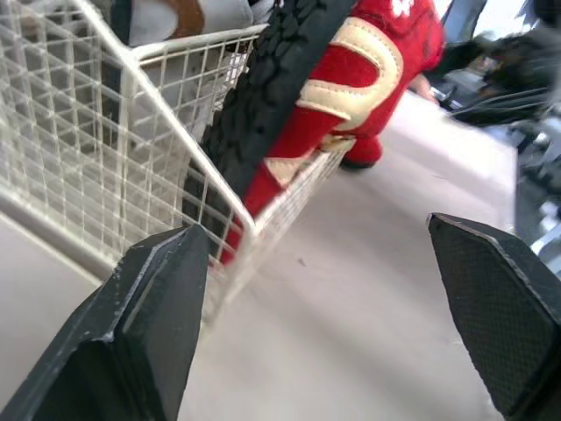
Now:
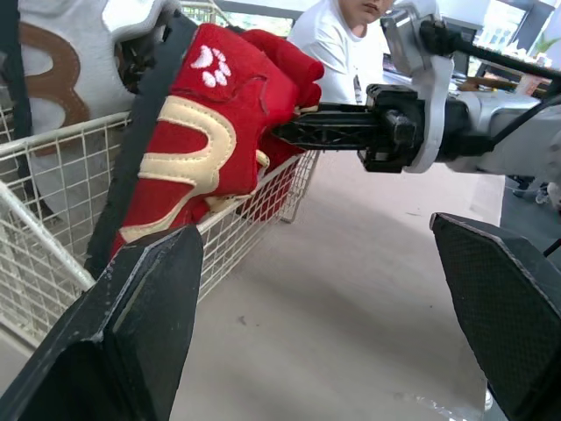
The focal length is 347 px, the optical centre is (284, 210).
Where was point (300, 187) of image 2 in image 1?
hidden
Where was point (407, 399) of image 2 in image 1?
[454, 343]
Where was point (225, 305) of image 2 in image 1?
[284, 246]
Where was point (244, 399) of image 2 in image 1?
[316, 334]
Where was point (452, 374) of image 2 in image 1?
hidden
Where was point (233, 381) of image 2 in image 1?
[303, 317]
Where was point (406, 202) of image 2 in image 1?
[432, 163]
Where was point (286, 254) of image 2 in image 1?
[331, 202]
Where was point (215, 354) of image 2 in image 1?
[282, 291]
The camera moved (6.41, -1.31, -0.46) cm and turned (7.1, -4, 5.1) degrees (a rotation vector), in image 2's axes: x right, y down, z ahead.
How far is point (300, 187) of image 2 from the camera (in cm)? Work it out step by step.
Match in image 1: hidden, so can't triangulate
Depth ≈ 37.7 cm
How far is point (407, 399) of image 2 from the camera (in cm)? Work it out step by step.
Match in image 1: (454, 343)
Lens distortion: small
Corrected for the turn = (454, 343) rotated by (-7.1, 4, -5.1) degrees = (511, 383)
Parallax in x = 511 - 407 = 104 px
Pixels from centre = 511 - 284 = 227 px
Depth = (focal length · move right - pixels from centre · move ahead) / parallax = (347 · 6.41 - 227 · (-0.46)) / 104 = (2224.27 - (-104.42)) / 104 = 2328.69 / 104 = 22.4 cm
